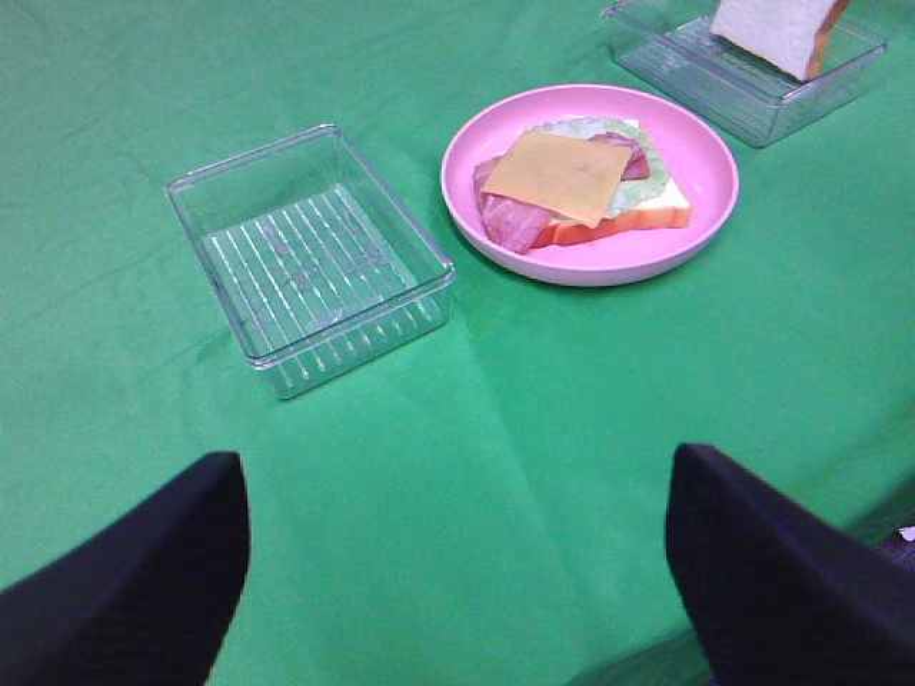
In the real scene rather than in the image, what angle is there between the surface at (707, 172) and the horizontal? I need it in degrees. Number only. 47
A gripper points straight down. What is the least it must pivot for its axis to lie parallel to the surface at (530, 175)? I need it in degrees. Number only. 88
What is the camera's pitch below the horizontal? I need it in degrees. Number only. 52
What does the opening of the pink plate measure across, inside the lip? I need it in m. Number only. 0.194
